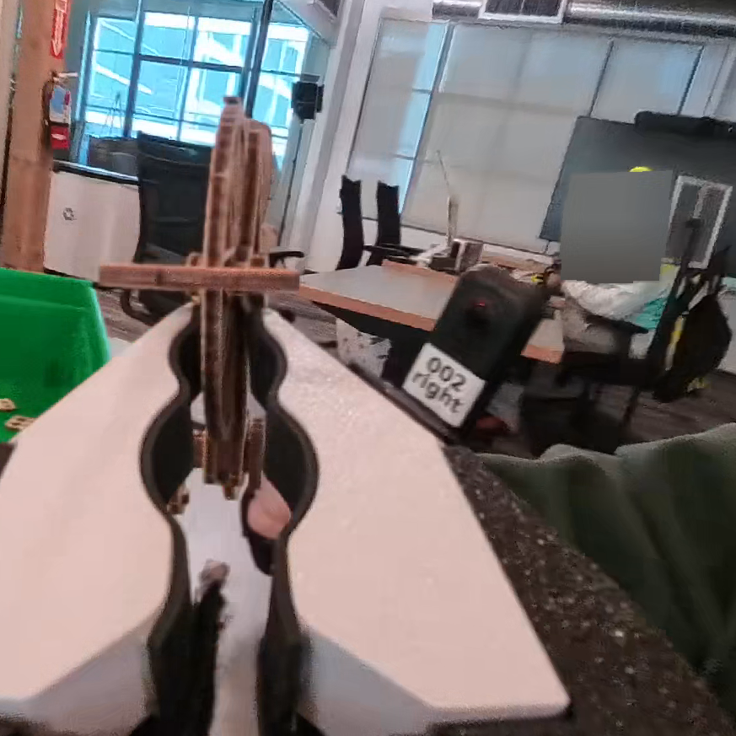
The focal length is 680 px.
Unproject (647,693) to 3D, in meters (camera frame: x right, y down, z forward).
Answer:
(0.025, 0.031, 0.071)

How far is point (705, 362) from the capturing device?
131.12 inches

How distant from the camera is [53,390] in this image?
1.868 ft

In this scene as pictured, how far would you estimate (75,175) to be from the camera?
4428 mm

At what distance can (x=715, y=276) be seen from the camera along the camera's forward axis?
3.281 metres

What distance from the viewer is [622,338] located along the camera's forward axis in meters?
3.188

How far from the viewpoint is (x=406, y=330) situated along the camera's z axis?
1855 millimetres

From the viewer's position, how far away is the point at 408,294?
2.174 metres

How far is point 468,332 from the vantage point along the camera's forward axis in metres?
0.372

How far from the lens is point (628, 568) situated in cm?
41.0
